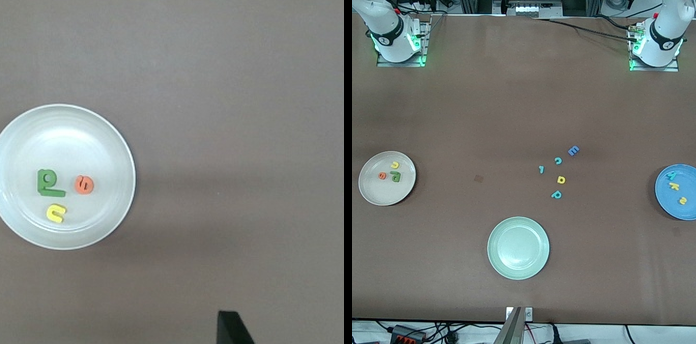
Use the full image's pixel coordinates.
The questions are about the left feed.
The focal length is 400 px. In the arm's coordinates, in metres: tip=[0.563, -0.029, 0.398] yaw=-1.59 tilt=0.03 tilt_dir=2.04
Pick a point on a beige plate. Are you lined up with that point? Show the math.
Beige plate: at (62, 175)
Going straight down, the gripper lands at: (124, 180)
Error right in the picture ≈ -0.086 m
Error up in the picture ≈ 0.006 m
Picture right, in the arm's axes = (cos(yaw), sin(yaw)) = (cos(-1.59), sin(-1.59)) = (-0.019, -1.000)
Picture up, in the arm's axes = (-sin(yaw), cos(yaw)) = (1.000, -0.019)
Move = error right · picture right + error up · picture up = -0.086 · (-0.019, -1.000) + 0.006 · (1.000, -0.019) = (0.008, 0.086) m
Goal = tip + move = (0.563, -0.029) + (0.008, 0.086) = (0.571, 0.057) m
Length of the move = √(0.008² + 0.086²) = 0.086 m
Lined up (within 0.02 m)? 0.086 ≥ 0.02, so no
